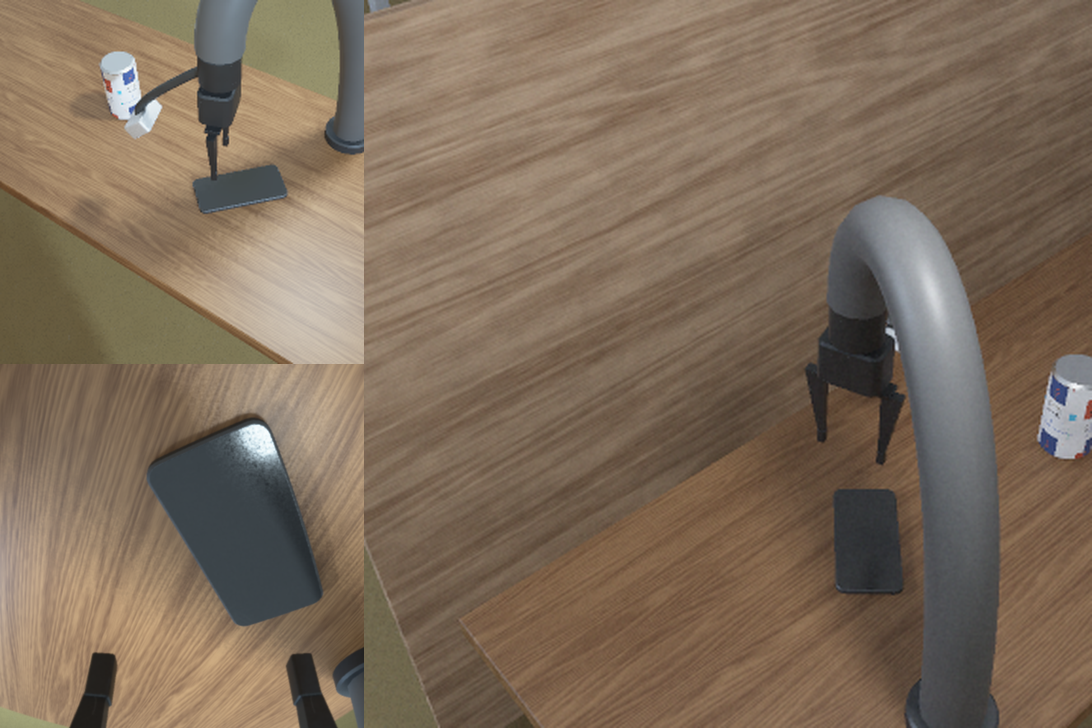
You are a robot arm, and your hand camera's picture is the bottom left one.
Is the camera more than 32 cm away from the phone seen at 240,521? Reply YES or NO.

NO

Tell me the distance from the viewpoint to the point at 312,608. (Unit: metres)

About 0.262 m from the camera.

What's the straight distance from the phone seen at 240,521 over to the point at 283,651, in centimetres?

Around 16.5 cm, point to point.

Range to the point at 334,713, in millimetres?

Its depth is about 404 mm.

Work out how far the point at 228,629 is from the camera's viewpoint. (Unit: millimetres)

I'd estimate 278 mm.

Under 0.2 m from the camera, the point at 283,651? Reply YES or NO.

NO

